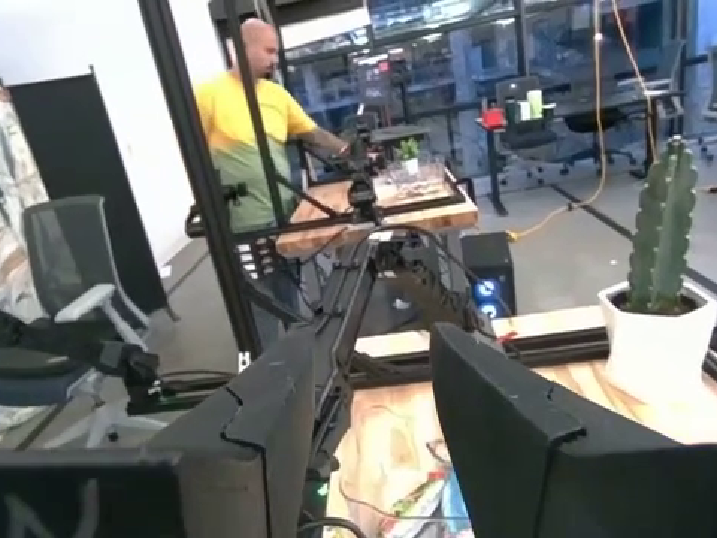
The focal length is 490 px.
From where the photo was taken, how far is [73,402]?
265.7 centimetres

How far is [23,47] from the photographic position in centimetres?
321.5

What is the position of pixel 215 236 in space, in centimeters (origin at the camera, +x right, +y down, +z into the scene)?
(-23.4, -5.3, 78.9)

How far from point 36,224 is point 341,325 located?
224.2 cm

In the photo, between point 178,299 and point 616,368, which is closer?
point 616,368

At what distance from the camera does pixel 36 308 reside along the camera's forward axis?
267.2cm

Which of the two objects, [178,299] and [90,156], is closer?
[90,156]

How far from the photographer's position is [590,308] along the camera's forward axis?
97.4cm

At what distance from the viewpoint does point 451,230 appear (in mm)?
1899

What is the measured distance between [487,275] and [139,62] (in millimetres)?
3181

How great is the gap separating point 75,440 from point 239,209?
132.8 cm

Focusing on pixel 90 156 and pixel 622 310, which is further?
pixel 90 156

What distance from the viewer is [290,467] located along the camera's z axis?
0.247 feet

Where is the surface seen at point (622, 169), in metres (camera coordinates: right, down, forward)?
(2.439, -0.921, 4.584)

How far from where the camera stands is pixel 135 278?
3.268 metres

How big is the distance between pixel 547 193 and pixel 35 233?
4021 mm

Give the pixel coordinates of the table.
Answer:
(432,218)

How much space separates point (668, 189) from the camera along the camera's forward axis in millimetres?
630
